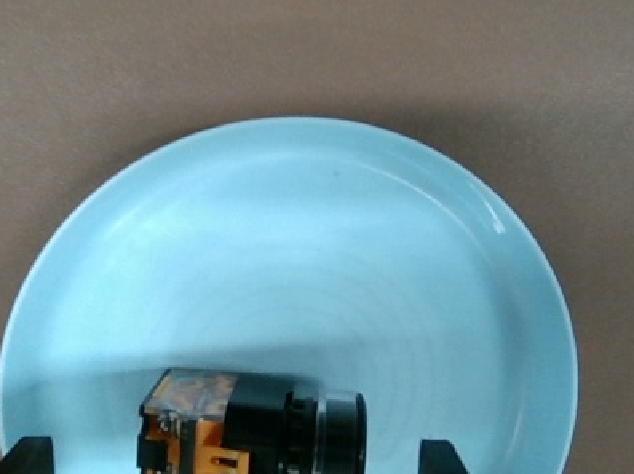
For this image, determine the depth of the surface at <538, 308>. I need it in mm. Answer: 210 millimetres.
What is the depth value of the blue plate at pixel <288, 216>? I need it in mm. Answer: Depth: 203 millimetres.
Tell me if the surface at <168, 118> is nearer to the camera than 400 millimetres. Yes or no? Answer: Yes
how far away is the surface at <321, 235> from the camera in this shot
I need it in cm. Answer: Somewhere near 21 centimetres.
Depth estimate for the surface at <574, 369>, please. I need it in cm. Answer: Its depth is about 21 centimetres.
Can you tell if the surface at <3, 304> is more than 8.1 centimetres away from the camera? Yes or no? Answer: Yes
